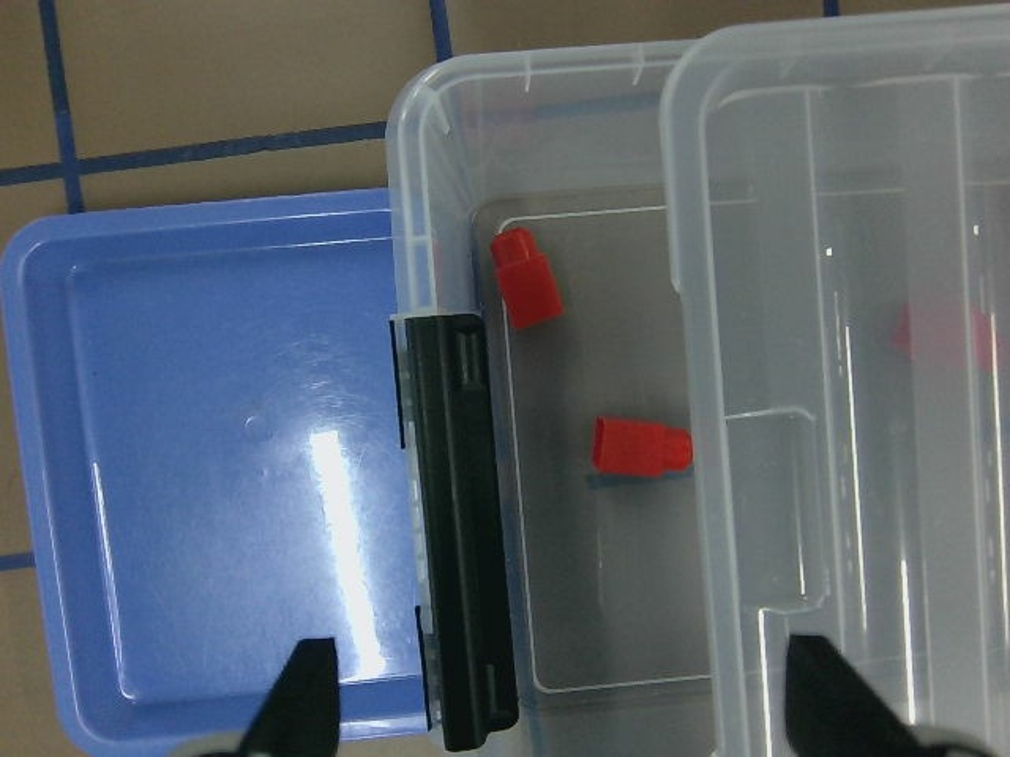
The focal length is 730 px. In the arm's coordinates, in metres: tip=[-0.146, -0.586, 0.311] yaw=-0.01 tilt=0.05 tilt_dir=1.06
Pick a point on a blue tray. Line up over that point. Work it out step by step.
Blue tray: pixel (201, 371)
Spot straight below the gripper: (517, 442)
Gap right in the image ≈ -0.198 m
Gap up in the image ≈ 0.048 m
Image right, in the arm's axes = (cos(yaw), sin(yaw)) = (cos(-0.01), sin(-0.01)) = (1.000, -0.010)
Image up, in the arm's axes = (-sin(yaw), cos(yaw)) = (0.010, 1.000)
Move = gap right × image right + gap up × image up = -0.198 × (1.000, -0.010) + 0.048 × (0.010, 1.000) = (-0.198, 0.050) m
Goal = tip + move = (-0.146, -0.586) + (-0.198, 0.050) = (-0.344, -0.536) m
Distance to move = √((-0.198)² + 0.050²) = 0.204 m
Lined up before moving (within 0.02 m)? 0.204 ≥ 0.02, so no
